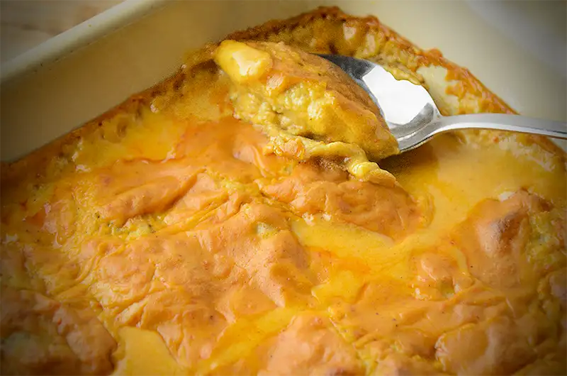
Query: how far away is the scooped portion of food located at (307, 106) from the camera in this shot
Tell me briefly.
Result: Around 28.3 cm.
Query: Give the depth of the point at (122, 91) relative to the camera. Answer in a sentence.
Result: It's roughly 28.3 cm from the lens.
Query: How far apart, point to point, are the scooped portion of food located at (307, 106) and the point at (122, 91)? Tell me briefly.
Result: Approximately 6.0 cm.
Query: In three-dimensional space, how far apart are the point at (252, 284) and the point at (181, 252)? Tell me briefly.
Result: Close to 2.3 cm.
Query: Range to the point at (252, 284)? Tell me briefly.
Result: About 25.2 cm.
